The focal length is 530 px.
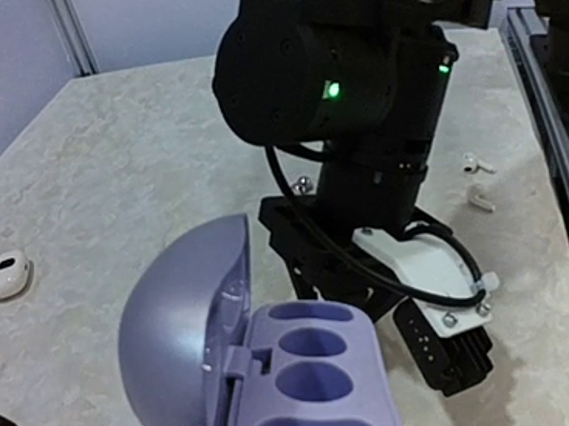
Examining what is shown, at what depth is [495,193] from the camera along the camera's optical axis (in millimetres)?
420

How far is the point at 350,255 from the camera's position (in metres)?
0.252

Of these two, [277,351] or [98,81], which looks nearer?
[277,351]

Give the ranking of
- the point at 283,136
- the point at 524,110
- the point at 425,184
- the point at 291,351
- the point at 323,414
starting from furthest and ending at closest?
the point at 524,110
the point at 425,184
the point at 283,136
the point at 291,351
the point at 323,414

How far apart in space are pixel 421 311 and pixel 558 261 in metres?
0.181

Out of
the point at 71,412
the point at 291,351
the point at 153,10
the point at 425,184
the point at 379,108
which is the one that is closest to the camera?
the point at 291,351

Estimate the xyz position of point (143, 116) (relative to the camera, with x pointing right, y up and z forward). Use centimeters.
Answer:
(-18.8, 12.6, 67.1)

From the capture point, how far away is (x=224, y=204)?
1.612ft

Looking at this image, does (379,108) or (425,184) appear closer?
(379,108)

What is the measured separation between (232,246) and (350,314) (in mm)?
36

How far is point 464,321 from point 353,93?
120 mm

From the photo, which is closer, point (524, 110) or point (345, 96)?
point (345, 96)

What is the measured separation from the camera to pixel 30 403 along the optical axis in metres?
0.362

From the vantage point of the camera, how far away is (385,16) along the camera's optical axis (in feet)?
0.689

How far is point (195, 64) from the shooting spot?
76.6 cm

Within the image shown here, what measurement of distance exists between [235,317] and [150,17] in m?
0.838

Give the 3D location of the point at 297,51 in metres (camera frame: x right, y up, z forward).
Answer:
(0.005, 0.059, 0.187)

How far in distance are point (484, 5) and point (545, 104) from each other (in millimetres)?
330

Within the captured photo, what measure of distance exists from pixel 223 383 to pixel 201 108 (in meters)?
0.599

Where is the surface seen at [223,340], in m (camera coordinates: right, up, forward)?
(-0.010, -0.021, 0.084)

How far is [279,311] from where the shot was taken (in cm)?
11.1

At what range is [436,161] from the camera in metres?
0.470

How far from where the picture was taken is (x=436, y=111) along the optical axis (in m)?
0.258
